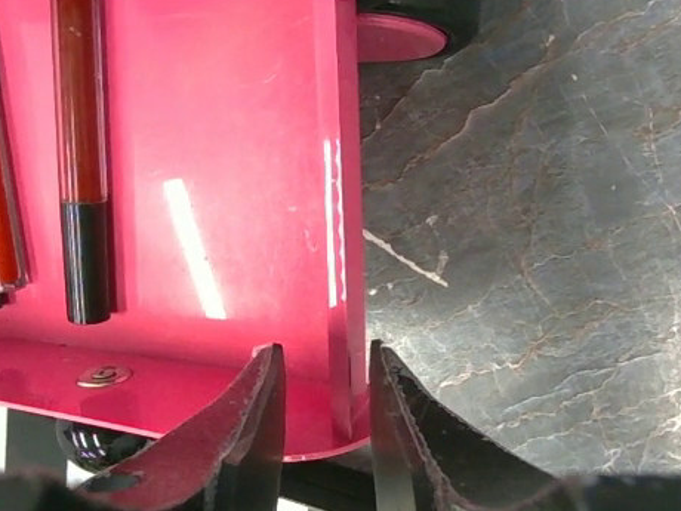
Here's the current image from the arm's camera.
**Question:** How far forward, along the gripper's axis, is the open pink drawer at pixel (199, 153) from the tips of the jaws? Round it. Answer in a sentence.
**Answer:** To be level with the open pink drawer at pixel (199, 153), the gripper must still advance 6 centimeters.

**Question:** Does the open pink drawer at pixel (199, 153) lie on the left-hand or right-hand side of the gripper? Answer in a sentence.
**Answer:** To grasp the open pink drawer at pixel (199, 153), the jaws have to slide left.

